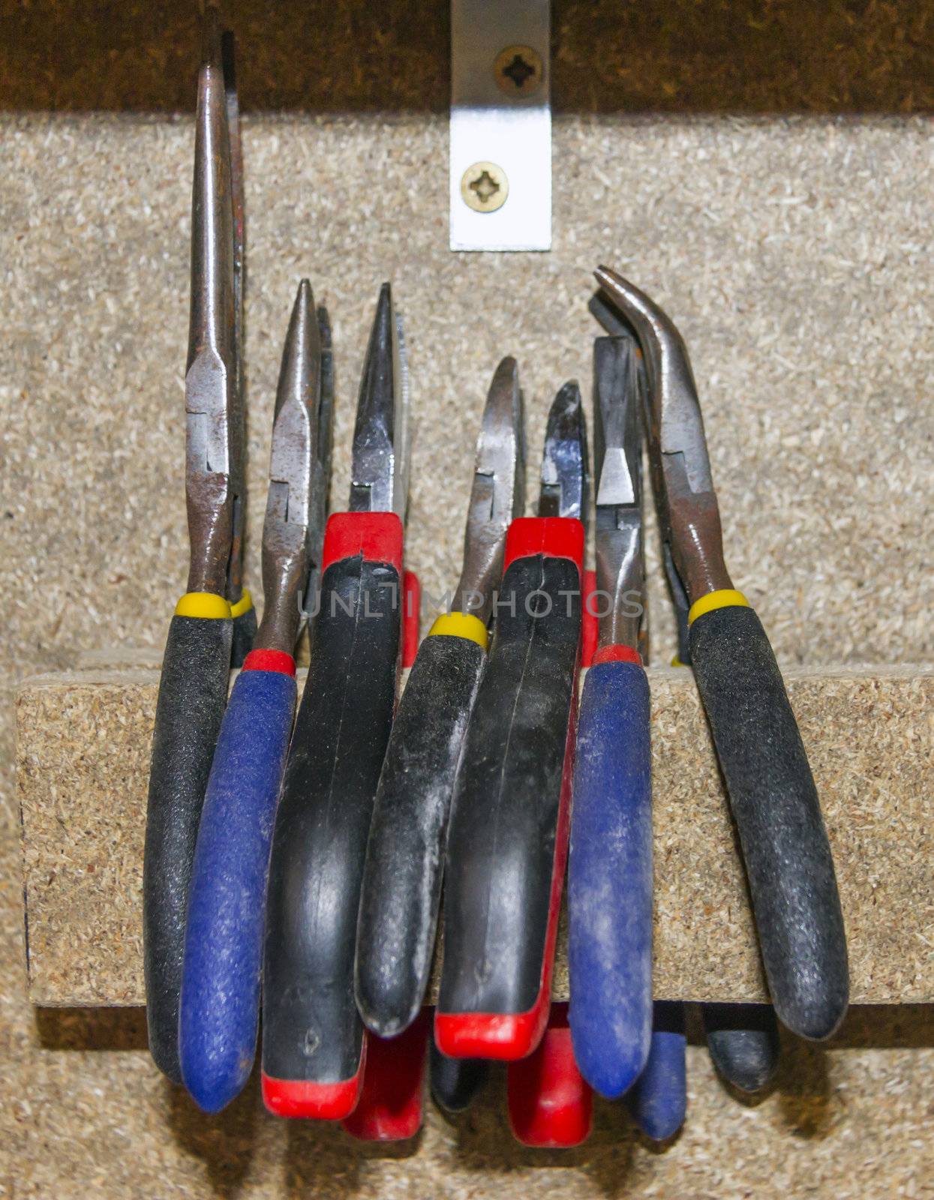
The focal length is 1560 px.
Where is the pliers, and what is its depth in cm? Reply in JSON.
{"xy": [335, 763], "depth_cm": 28.7}
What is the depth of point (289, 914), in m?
0.276
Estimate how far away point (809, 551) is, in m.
0.361
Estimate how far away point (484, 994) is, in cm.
26.6
